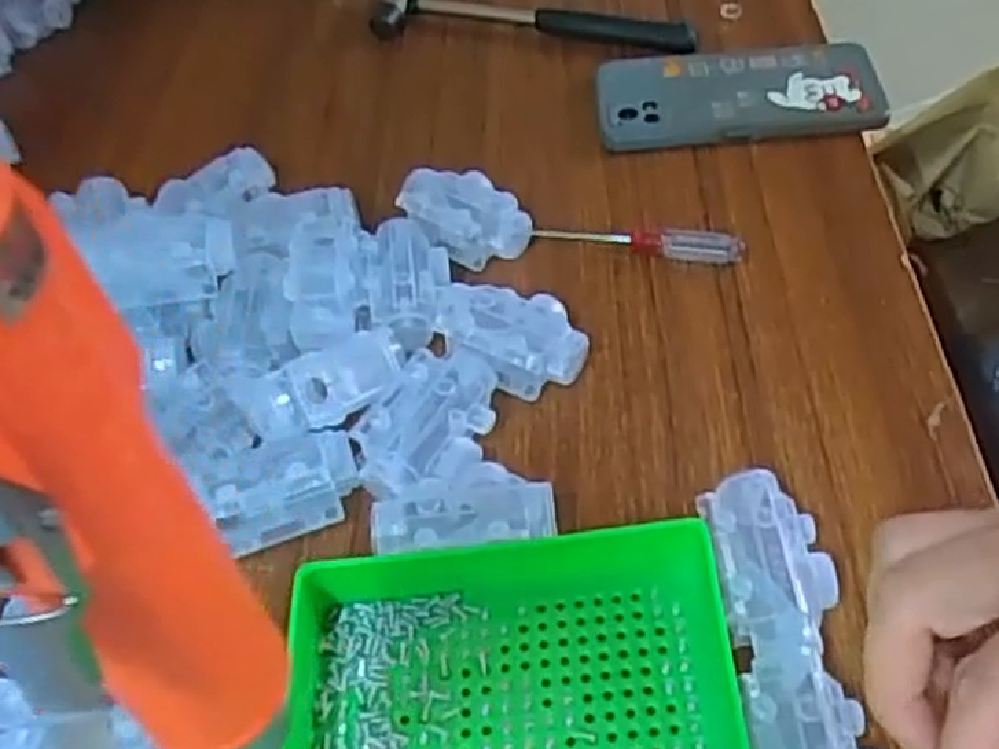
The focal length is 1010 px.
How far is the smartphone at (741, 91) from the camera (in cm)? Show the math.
Edges: (596, 111), (883, 87)
Physical size across the line of sight ≈ 16.9 cm
Size in pixels = sqrt((883 - 596)^2 + (111 - 87)^2) = 288 px
Depth = focal length * physical size / size in pixels = 1010 * 16.9 / 288 = 59.3 cm
